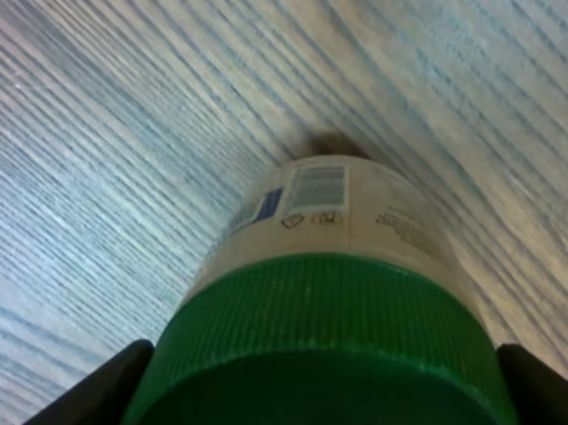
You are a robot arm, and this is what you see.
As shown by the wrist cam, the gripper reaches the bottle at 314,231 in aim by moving up.
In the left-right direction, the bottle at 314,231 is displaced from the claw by 0.5 cm left.
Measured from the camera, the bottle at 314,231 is 8.8 cm away.
